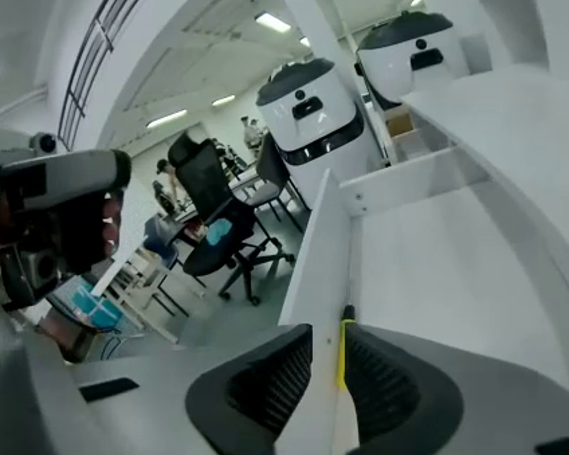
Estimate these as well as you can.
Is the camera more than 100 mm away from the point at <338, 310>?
Yes.

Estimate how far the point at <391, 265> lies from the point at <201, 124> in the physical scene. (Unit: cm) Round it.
Around 594 cm.

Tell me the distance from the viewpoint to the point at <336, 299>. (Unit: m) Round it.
Around 0.25 m.

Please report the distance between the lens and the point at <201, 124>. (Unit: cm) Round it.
Around 500 cm.

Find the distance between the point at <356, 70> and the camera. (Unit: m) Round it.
Around 1.15 m.

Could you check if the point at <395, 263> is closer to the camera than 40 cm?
Yes.

